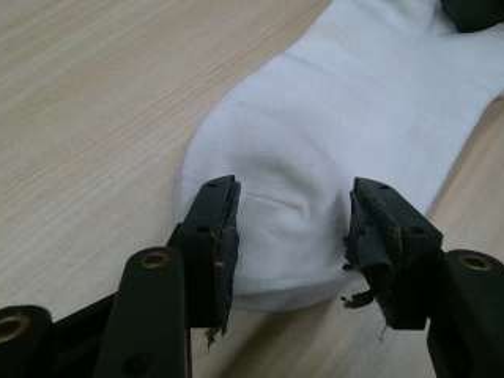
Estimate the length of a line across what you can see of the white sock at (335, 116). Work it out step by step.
Real size ≈ 8.0 cm
Edge pixels: (277, 55), (425, 210)
Apparent size = √((425 − 277)² + (210 − 55)²) = 214 px
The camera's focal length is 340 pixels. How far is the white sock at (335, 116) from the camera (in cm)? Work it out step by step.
Distance from the camera = focal length × real size ÷ apparent size = 340 × 8.0 ÷ 214 = 12.7 cm
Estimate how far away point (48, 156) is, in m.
0.119
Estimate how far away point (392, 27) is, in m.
0.158
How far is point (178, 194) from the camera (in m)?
0.111
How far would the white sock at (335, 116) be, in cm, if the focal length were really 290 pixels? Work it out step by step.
Distance from the camera = focal length × real size ÷ apparent size = 290 × 8.0 ÷ 214 = 10.8 cm
